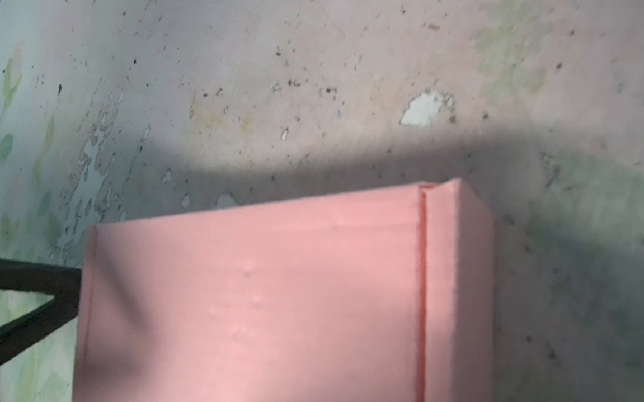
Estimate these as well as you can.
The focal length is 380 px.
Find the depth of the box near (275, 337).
about 9.2 cm

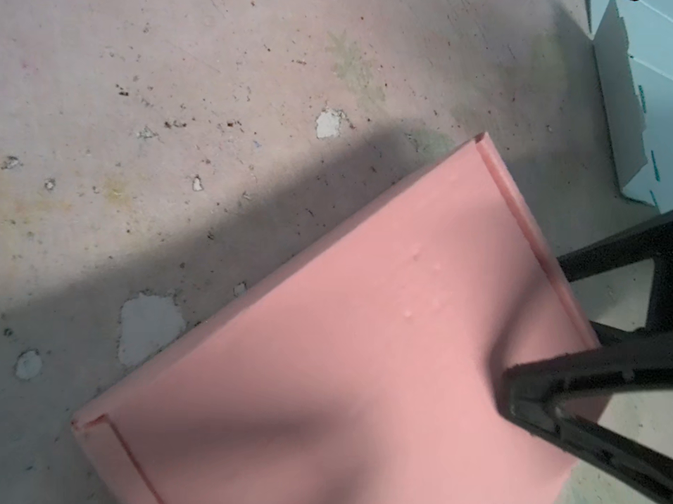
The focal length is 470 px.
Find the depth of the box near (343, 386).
about 12.0 cm

